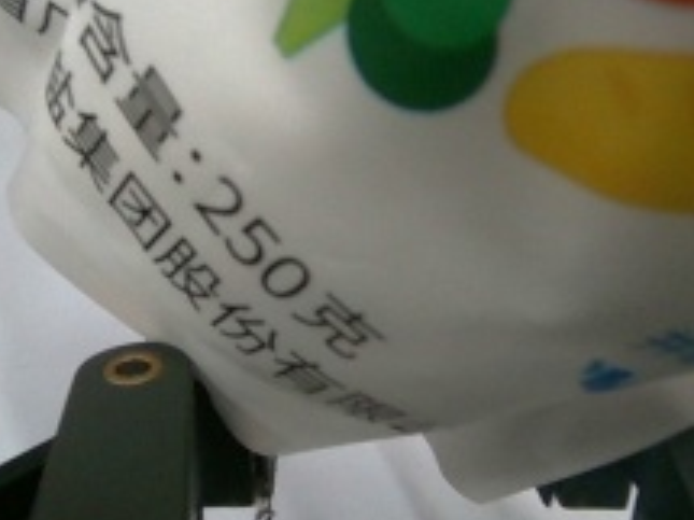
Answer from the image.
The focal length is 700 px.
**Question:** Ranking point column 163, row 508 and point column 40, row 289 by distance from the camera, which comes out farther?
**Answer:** point column 40, row 289

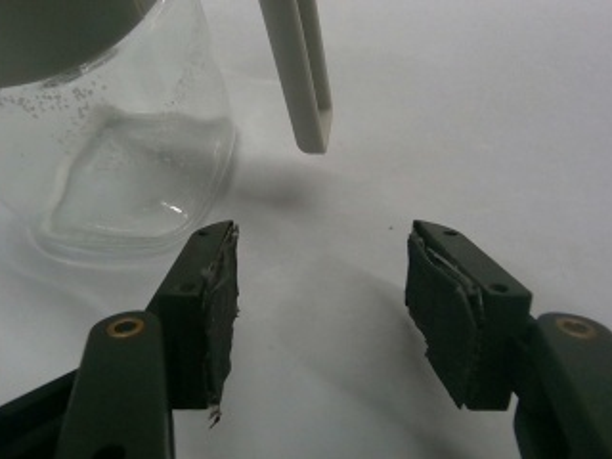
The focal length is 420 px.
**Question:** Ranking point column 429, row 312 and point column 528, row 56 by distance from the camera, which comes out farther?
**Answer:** point column 528, row 56

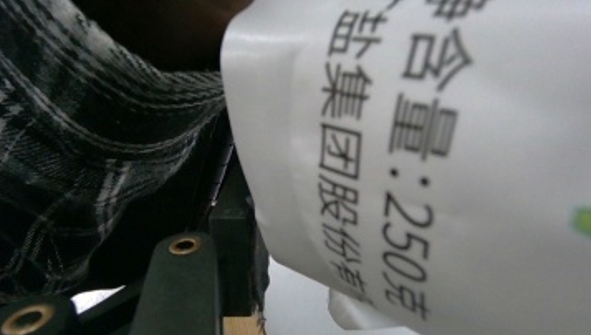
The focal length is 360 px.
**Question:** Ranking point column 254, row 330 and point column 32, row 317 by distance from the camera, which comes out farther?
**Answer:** point column 254, row 330

